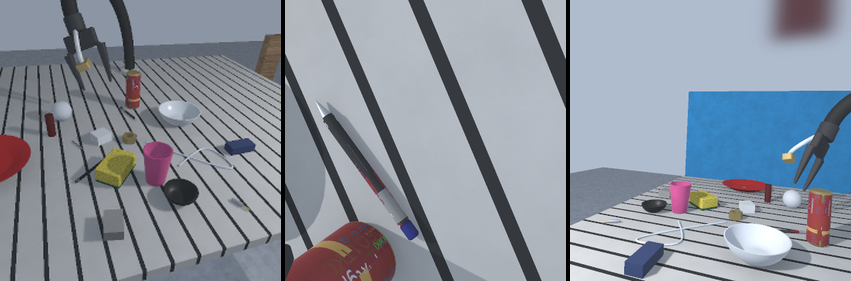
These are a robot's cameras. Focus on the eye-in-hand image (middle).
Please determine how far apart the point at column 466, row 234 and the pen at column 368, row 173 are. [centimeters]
7.5cm.
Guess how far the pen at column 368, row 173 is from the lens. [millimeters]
215mm.
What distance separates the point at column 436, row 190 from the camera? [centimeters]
20.6cm.
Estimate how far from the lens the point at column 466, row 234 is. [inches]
8.0in.
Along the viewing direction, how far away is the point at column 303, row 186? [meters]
0.253m.
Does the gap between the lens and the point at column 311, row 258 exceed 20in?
No.
